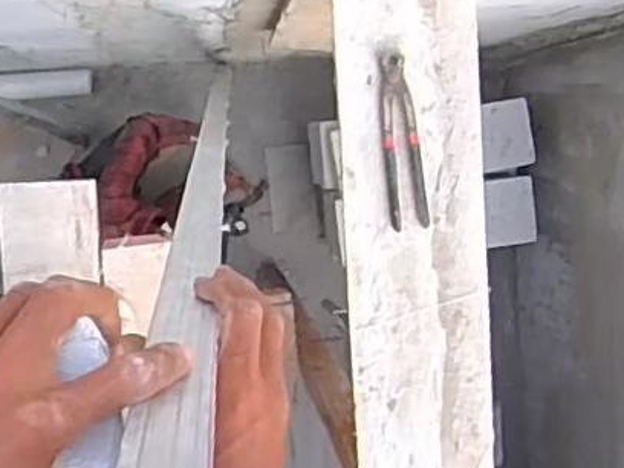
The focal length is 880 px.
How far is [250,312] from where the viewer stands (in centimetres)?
49.0

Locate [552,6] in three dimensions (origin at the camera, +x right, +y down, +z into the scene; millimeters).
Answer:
(524, -493, 1857)

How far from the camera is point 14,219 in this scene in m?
1.07

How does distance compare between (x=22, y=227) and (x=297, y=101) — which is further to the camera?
(x=297, y=101)

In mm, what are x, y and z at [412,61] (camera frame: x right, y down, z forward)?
(127, -216, 1079)

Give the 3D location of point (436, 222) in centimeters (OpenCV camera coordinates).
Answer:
(16.0, -1.6, 110.7)

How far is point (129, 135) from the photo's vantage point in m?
2.50

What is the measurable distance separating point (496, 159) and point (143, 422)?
2278 millimetres

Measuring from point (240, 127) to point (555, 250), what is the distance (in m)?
1.10

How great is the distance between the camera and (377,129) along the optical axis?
1.09 metres

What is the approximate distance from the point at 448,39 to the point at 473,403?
1.530 feet

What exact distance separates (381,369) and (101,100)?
6.509 ft

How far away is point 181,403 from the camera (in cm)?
37.7

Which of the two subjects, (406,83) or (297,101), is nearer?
(406,83)

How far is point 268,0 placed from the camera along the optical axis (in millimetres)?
2085

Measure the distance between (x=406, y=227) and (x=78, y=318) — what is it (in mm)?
748

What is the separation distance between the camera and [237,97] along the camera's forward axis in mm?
2861

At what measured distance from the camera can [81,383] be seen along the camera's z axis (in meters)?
0.36

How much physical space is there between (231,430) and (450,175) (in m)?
0.70

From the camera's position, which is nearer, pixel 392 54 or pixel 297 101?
pixel 392 54

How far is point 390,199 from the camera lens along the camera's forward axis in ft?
3.61
